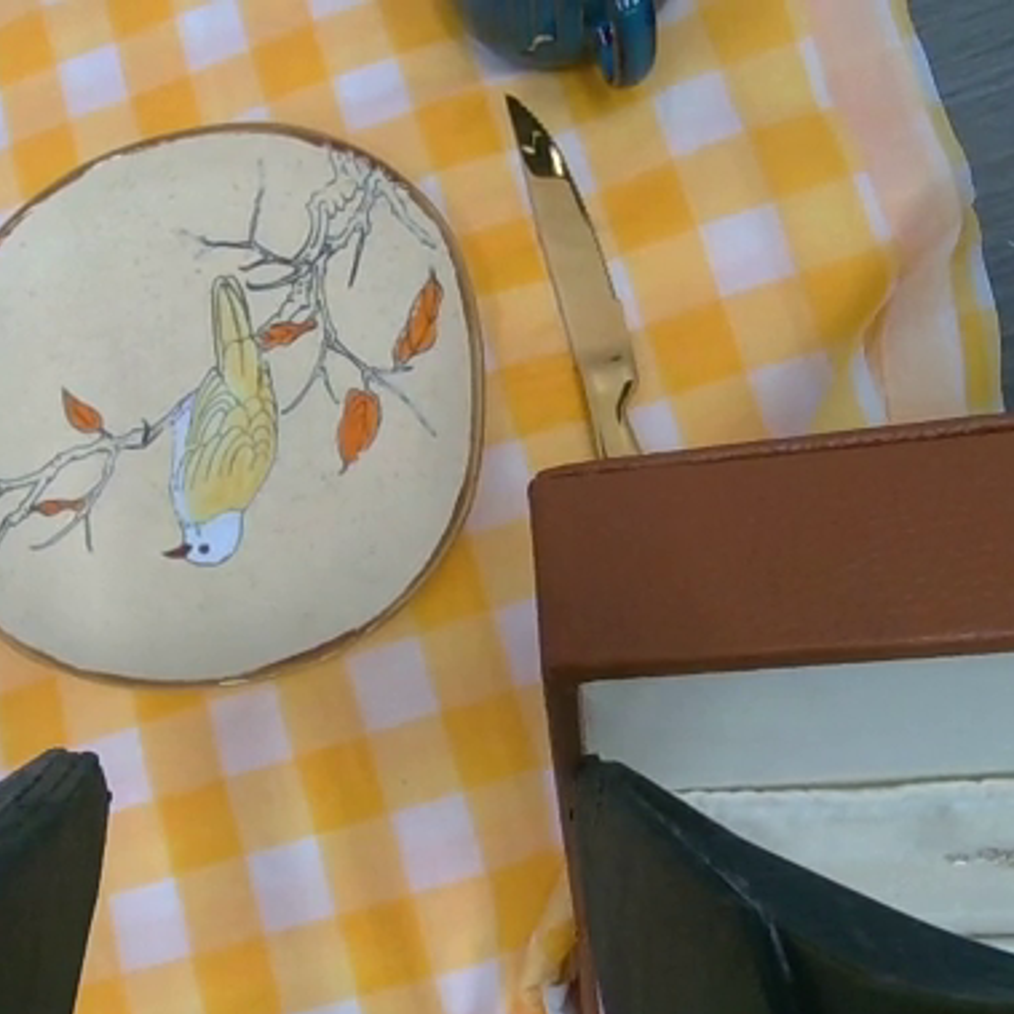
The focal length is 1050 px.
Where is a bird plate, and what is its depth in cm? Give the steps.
Pixel: (204, 394)
Edge pixels: (204, 129), (204, 680)
Span in the image = 680 - 129 = 551 px
Real span ≈ 19.2 cm
Depth = focal length × real span / span in the image = 1050 × 19.2 / 551 = 36.6 cm
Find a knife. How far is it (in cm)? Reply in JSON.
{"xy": [589, 309], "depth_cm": 34.9}
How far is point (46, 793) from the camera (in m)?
0.124
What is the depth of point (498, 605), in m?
0.339
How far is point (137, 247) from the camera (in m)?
0.377
